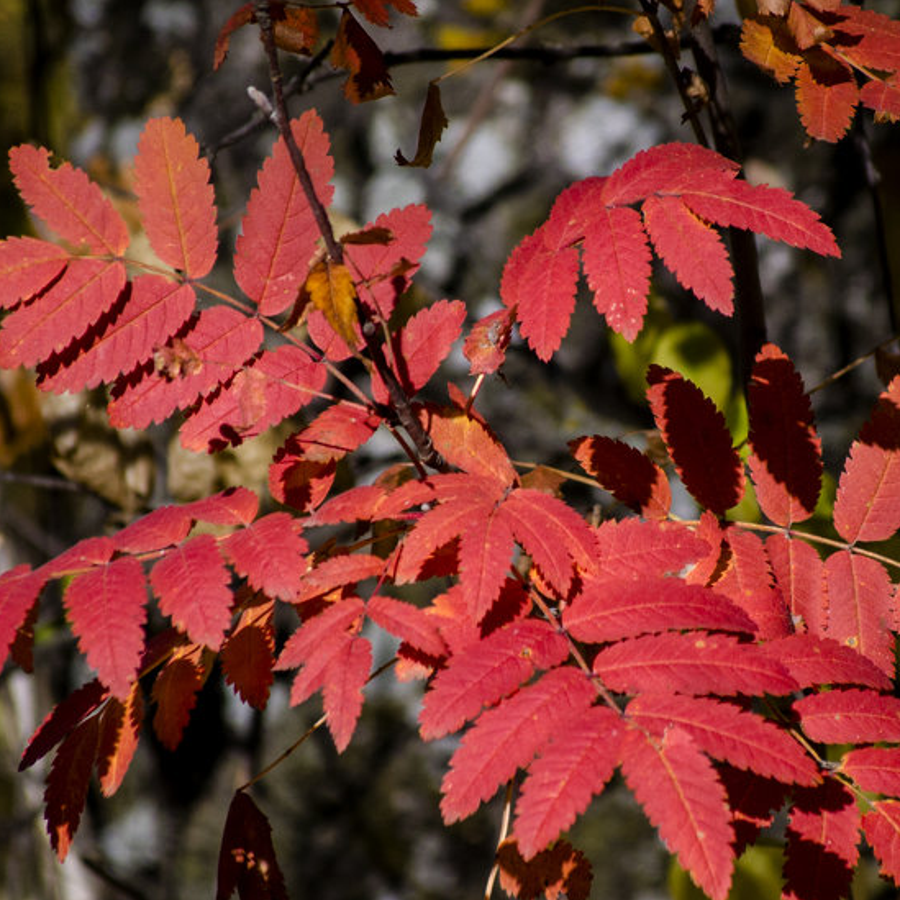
- Depth to the rowan leaf at (282, 220), please. [centimetres] Answer in JSON.
- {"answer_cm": 38.6}
- What depth would a depth sensor at the camera report for point (671, 781), in centimetres? Answer in JSON.
- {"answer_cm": 30.6}
- How far does the rowan leaf at (282, 220) sit from point (207, 395), in centimetres? Answer in JSON.
- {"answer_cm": 4.8}
- Looking at this photo, what's the depth of point (802, 50), in centimetres? Answer in JSON.
- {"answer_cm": 37.6}
- Guess how far point (207, 395) is from the lens. [centimetres] Answer in JSON.
- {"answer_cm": 39.0}
- What depth would a depth sensor at the camera report for point (894, 472), in centimetres? Answer in JSON.
- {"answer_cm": 38.7}
- Not the pixel distance, the real one: how far is point (671, 781) from point (802, 50), in centimetres? Answer in JSON.
- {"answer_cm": 18.3}
